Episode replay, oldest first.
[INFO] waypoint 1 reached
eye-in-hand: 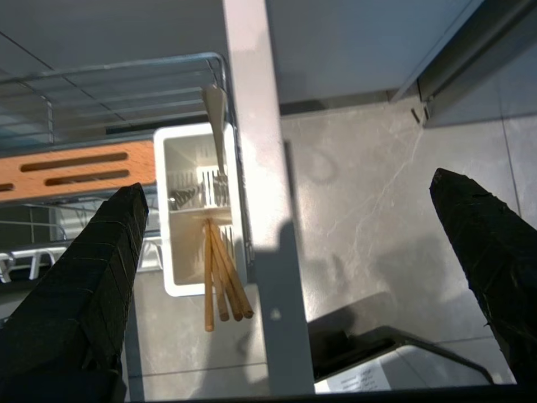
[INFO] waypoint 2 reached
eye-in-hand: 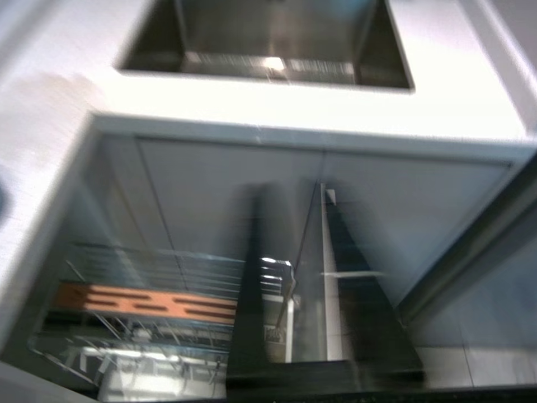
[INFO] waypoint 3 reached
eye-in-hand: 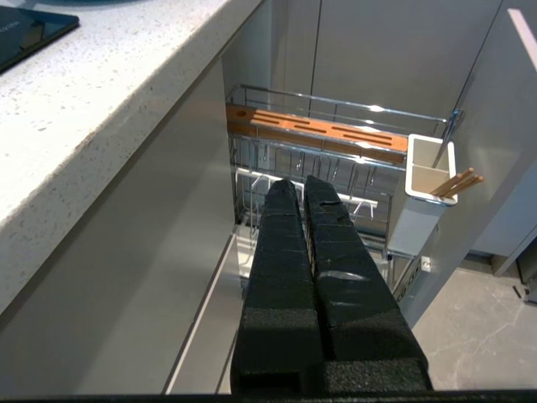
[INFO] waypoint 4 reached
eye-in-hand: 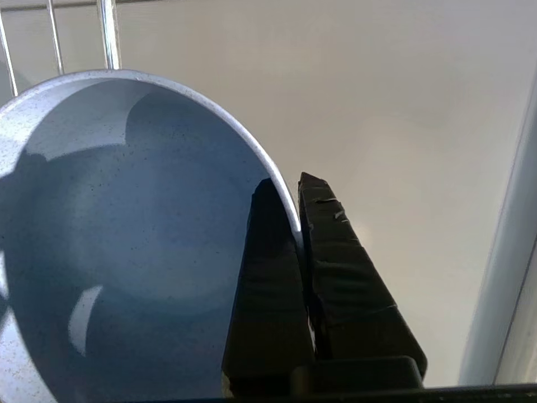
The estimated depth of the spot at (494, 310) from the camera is 25.3 cm.
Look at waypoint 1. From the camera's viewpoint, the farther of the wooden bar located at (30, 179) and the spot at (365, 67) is the spot at (365, 67).
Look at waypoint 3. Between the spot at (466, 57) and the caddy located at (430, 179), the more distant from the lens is the spot at (466, 57).
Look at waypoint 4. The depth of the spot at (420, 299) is 27.4 cm.
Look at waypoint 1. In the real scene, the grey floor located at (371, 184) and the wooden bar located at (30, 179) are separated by 72.0 cm, point to point.
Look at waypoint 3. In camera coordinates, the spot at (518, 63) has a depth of 48.3 cm.
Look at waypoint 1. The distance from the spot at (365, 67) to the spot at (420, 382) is 57.4 cm.
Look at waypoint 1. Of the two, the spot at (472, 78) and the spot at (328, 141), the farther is the spot at (328, 141).
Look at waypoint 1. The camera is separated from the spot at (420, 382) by 62.3 cm.
